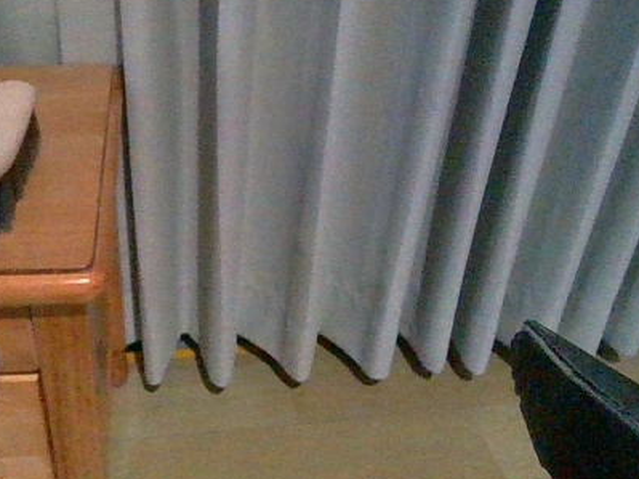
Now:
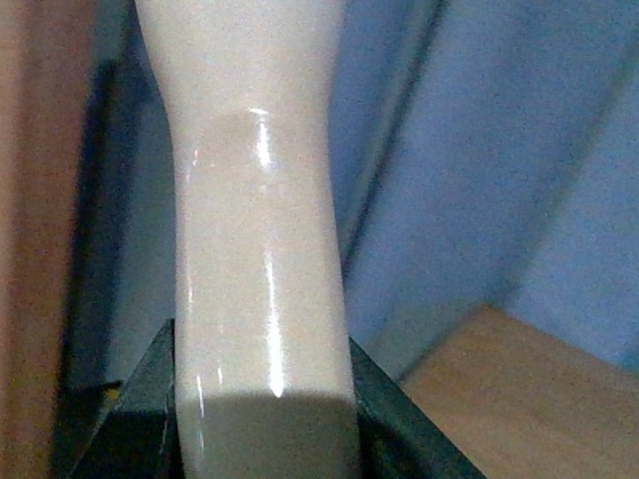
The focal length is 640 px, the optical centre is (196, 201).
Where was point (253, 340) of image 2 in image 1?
moved
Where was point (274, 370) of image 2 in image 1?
moved
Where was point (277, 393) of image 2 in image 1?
moved
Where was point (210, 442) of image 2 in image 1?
moved
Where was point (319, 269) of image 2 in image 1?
moved
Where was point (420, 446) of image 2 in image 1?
on the gripper
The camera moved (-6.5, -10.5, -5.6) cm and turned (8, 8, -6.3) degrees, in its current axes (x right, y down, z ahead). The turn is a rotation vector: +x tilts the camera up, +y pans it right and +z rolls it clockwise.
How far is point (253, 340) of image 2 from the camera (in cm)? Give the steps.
Same point in image 1: it moved, so can't triangulate
Depth ≈ 7.5 cm
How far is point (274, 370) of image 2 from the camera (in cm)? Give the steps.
Same point in image 1: it moved, so can't triangulate
Depth ≈ 7.4 cm
